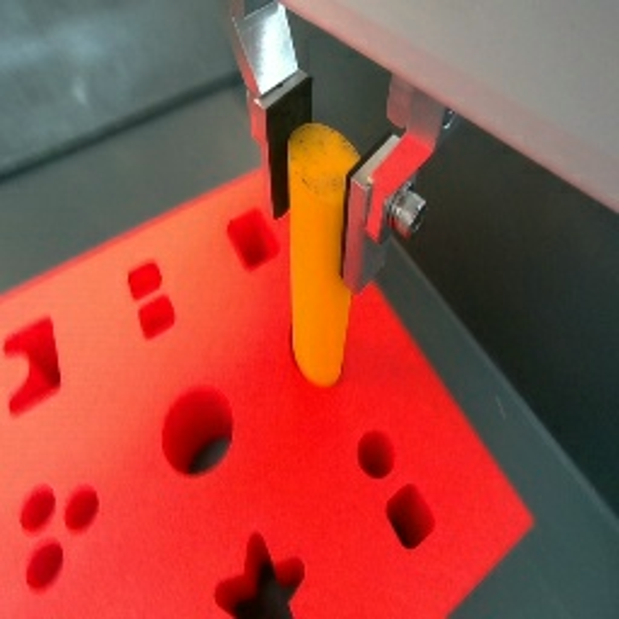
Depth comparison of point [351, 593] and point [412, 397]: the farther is point [412, 397].
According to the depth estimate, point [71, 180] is 35cm from the camera.
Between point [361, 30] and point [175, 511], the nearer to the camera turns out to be point [361, 30].
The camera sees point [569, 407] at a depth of 22cm.
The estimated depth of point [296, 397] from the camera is 20cm.
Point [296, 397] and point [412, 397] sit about 6cm from each other.
